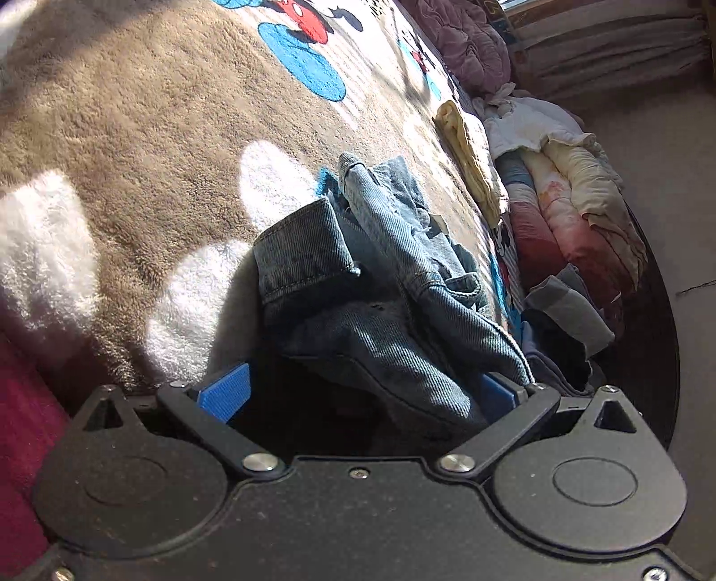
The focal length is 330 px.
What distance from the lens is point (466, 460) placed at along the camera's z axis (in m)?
0.061

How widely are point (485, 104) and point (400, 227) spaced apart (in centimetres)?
147.0

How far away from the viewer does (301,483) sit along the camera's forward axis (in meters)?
0.055

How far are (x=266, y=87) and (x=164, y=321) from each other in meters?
0.178

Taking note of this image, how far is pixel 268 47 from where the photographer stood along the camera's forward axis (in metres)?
0.216

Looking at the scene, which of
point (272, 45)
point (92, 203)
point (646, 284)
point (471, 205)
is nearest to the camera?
point (92, 203)

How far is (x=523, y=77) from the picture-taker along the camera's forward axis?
1430 millimetres

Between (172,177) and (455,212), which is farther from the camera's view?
(455,212)

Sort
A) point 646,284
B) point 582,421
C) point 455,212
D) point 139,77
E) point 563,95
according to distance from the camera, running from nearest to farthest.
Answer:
point 582,421 → point 139,77 → point 455,212 → point 646,284 → point 563,95

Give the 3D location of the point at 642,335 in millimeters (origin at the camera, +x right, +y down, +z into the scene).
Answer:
(1023, 170, 876)

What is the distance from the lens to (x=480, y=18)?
3.731 feet

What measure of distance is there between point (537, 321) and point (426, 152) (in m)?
0.427

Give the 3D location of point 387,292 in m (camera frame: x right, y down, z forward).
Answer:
(0.012, 0.002, 0.146)

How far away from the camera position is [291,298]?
0.146m

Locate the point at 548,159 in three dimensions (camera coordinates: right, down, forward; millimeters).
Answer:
(634, -432, 932)

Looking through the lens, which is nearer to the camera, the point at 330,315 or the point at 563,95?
the point at 330,315

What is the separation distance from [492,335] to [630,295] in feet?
3.757

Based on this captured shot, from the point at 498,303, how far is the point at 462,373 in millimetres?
432

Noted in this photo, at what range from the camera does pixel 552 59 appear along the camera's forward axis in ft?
4.214

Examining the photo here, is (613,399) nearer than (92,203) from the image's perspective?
Yes

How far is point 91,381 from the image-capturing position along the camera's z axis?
3.65 inches

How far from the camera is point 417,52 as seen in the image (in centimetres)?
72.6
